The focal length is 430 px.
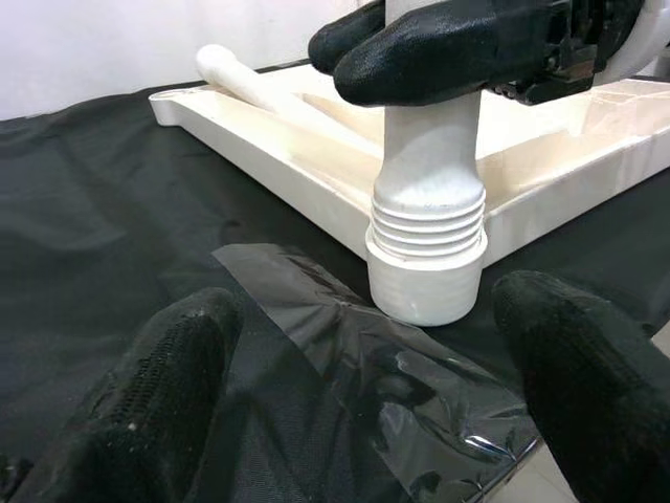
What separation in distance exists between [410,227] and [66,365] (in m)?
0.170

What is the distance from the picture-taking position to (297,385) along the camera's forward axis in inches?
7.06

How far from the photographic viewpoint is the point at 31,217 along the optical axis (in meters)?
0.342

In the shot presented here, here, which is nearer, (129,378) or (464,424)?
(129,378)

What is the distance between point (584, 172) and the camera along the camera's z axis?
0.249m

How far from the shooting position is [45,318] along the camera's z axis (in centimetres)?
22.7

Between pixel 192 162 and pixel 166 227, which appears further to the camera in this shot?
pixel 192 162

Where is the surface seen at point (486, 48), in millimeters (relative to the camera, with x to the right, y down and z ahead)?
(40, -56, 119)

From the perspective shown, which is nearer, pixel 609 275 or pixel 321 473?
pixel 321 473

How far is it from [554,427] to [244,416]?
0.409 ft

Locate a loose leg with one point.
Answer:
(247,82)

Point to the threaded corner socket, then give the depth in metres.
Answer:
[427,290], 0.190 metres

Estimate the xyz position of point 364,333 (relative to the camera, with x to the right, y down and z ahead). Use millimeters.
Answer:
(11, 40, 200)

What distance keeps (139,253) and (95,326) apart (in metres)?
0.071

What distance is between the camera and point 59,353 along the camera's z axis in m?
0.204

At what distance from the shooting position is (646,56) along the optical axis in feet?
0.478

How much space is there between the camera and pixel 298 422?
0.538ft

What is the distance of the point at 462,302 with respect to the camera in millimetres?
197

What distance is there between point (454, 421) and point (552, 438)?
9.1 cm
